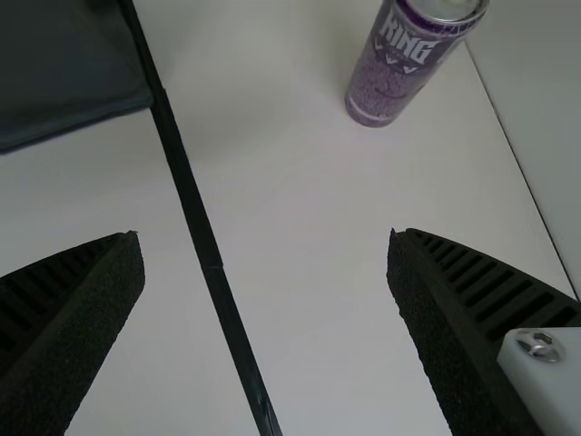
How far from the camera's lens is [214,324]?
12.20 inches

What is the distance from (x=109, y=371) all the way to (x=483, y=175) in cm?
37.8

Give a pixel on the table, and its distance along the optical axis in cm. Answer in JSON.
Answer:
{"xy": [309, 246], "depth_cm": 31.9}

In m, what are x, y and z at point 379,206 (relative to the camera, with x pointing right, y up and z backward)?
(0.080, 0.010, -0.326)

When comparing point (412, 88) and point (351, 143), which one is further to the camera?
point (351, 143)

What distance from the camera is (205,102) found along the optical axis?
0.330 metres

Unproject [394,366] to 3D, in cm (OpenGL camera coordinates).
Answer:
(9.0, -13.0, -31.1)

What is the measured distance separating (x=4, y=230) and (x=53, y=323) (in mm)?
314

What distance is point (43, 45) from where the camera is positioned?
0.777 ft

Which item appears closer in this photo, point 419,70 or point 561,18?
point 419,70

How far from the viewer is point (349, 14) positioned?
1.126ft

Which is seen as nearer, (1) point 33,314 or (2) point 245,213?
(1) point 33,314

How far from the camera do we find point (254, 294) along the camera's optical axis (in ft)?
1.025

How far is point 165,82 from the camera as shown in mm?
330

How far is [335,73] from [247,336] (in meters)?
0.255

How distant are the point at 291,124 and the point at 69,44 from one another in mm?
180

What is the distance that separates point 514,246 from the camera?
32.7 cm

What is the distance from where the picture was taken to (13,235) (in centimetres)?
31.1
